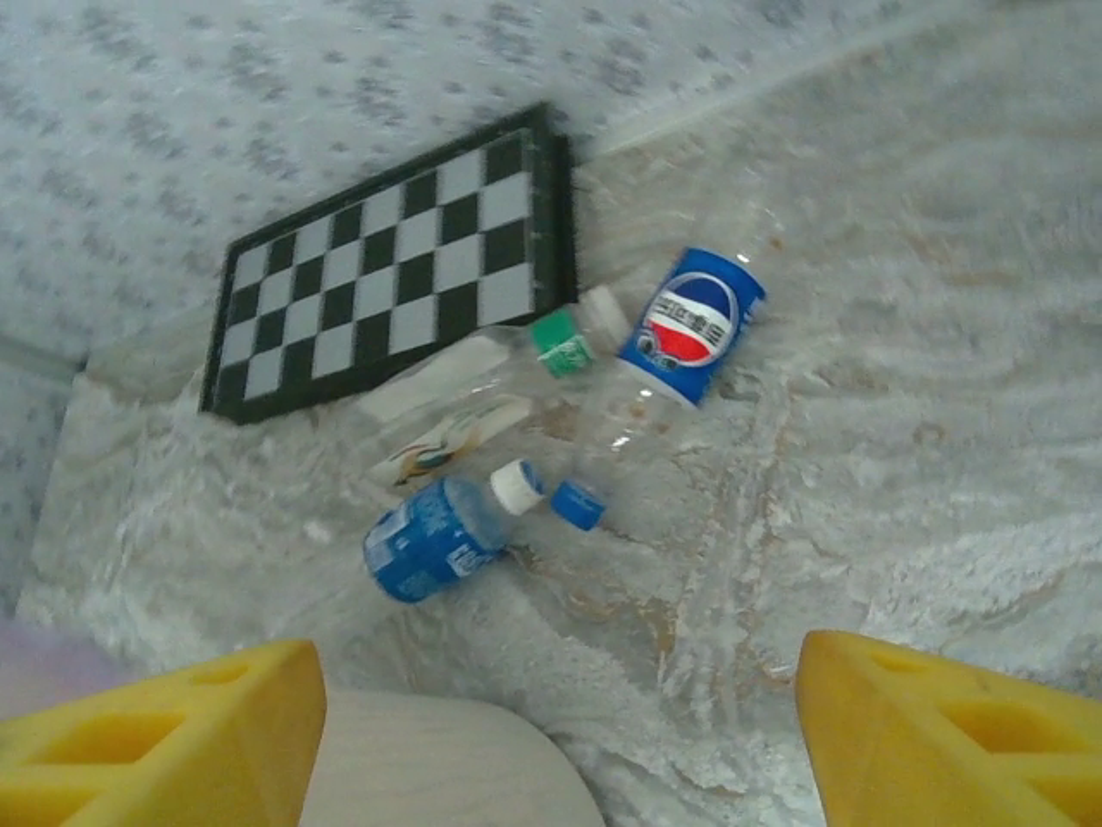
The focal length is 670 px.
<question>Would a person carrying the Pepsi-label bottle near 687,326 over to the small blue-label bottle near 433,538 have to move it toward the right or the left side of the photo?</question>
<answer>Left.</answer>
<question>The green-capped bottle near 464,397 is fixed in place; which horizontal direction should the Pepsi-label bottle near 687,326 be shifted to reach it?</question>
<answer>Left.</answer>
<question>Does the small blue-label bottle near 433,538 measure more than 99 mm in width?</question>
<answer>No.</answer>
<question>Is the Pepsi-label bottle near 687,326 located up or down from the small blue-label bottle near 433,538, as seen in the picture?</question>
<answer>Up.</answer>
<question>On screen, must the green-capped bottle near 464,397 move down or up to reach the small blue-label bottle near 433,538?</question>
<answer>Down.</answer>
